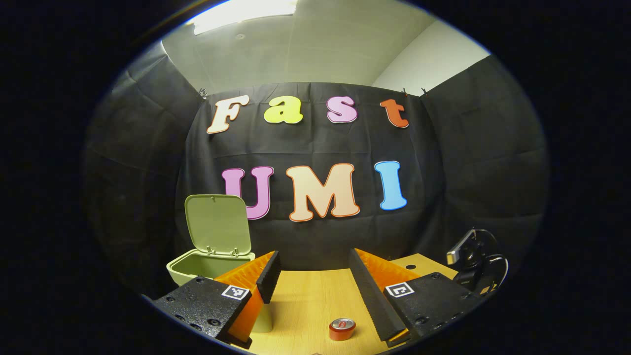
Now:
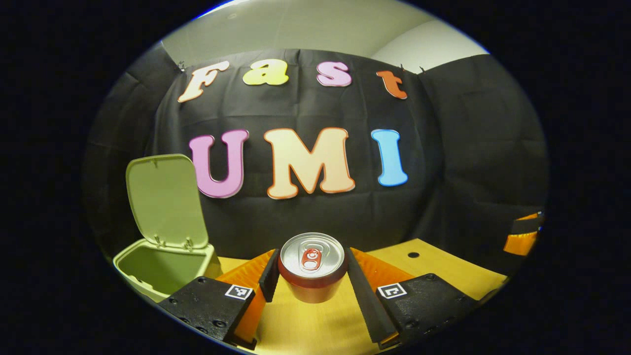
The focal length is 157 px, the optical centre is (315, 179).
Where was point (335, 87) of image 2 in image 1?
[343, 123]
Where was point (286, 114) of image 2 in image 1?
[303, 152]
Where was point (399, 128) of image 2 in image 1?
[399, 158]
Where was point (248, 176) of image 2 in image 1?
[274, 203]
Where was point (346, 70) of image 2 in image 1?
[352, 104]
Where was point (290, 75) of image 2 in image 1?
[304, 113]
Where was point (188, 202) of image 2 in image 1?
[238, 225]
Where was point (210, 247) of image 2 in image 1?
[252, 254]
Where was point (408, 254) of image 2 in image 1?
[406, 266]
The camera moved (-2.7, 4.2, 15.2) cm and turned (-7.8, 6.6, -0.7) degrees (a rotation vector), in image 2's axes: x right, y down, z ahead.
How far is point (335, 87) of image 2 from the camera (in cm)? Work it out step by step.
Same point in image 1: (343, 123)
Lens distortion: too large to triangulate
Estimated depth: about 63.0 cm
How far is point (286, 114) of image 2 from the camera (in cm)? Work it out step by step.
Same point in image 1: (303, 152)
Lens distortion: too large to triangulate
Estimated depth: about 59.9 cm
